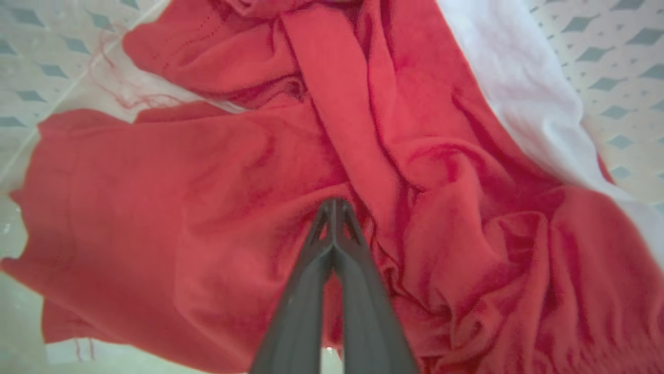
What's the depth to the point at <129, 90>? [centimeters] about 11.0 centimeters
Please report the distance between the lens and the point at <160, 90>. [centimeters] about 11.0 centimeters
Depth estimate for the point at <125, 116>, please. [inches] about 4.5 inches
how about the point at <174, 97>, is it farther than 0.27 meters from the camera no
